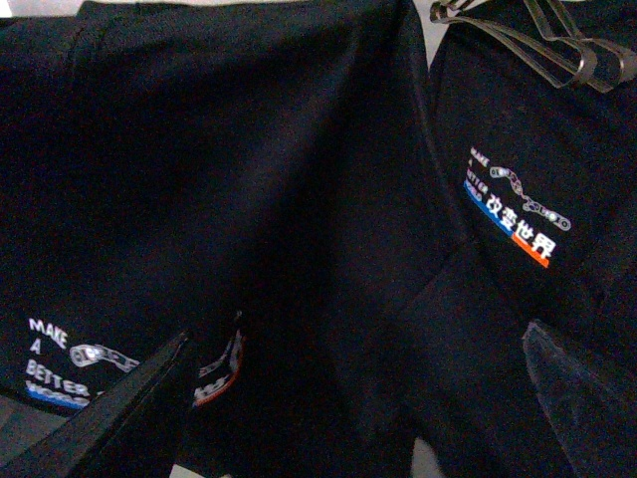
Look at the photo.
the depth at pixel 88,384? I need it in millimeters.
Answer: I'd estimate 267 millimeters.
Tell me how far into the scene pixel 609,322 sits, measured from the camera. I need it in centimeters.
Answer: 39.6 centimeters.
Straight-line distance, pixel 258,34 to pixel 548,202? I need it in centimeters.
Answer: roughly 47.0 centimeters
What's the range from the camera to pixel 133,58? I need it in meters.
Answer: Roughly 0.126 meters.
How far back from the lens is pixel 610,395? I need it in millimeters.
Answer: About 73 millimeters from the camera.
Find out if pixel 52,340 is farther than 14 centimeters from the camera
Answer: Yes
